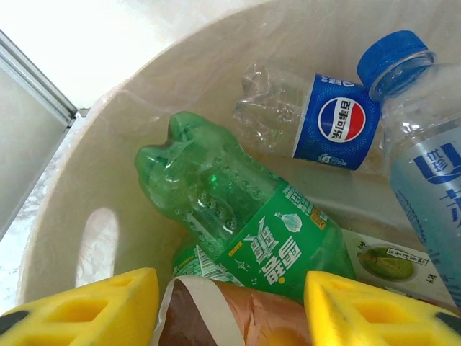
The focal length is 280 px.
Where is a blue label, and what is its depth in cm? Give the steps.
Location: (317, 119)
Edges: (329, 165), (350, 82)
Size in the image = √((350 - 329)² + (165 - 82)²) = 86 px
Actual size ≈ 5.3 cm
Depth = focal length · actual size / size in the image = 280 · 5.3 / 86 = 17.3 cm
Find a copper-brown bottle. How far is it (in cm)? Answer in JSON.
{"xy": [230, 321], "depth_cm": 8.9}
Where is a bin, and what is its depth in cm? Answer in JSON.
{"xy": [94, 166], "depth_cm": 15.6}
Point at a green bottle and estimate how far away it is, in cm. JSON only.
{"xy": [245, 216], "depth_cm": 13.4}
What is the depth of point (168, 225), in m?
0.200
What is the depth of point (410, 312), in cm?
6.4
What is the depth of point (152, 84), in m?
0.174
